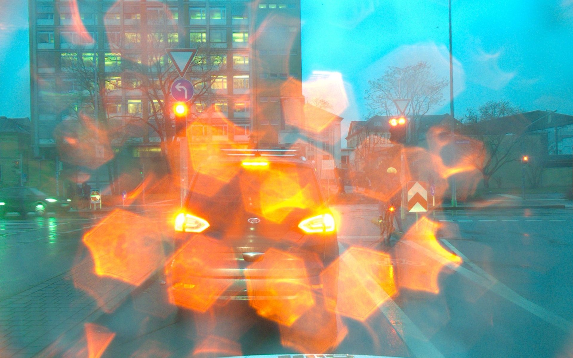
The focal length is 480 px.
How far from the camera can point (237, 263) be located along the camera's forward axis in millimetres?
4641

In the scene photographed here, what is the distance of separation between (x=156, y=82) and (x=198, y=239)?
868cm

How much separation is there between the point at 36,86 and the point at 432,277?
7951cm

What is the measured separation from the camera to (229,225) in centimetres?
466

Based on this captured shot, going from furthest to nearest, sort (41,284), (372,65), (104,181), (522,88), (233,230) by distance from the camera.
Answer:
(104,181)
(372,65)
(522,88)
(41,284)
(233,230)

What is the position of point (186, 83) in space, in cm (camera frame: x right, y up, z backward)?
(-271, 230, -1250)

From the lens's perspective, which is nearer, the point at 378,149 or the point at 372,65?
the point at 378,149

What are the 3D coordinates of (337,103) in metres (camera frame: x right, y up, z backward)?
(1.53, 2.25, -15.76)

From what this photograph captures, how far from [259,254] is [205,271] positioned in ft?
1.76

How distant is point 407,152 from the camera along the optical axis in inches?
491

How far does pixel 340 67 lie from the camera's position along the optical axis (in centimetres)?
1558

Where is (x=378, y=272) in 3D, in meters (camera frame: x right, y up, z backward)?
(2.23, -2.33, -12.28)

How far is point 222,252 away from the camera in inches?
182

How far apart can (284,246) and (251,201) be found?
53cm

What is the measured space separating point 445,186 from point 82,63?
9.49 meters

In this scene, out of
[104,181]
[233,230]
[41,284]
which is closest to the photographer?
[233,230]

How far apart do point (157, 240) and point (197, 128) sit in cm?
334

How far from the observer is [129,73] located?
39.9 ft

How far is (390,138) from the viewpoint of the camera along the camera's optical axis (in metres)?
12.6

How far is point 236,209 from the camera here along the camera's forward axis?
4.70 meters

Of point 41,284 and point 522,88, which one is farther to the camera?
point 522,88

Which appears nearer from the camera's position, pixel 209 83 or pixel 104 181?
pixel 209 83

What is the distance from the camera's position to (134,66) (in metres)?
12.2
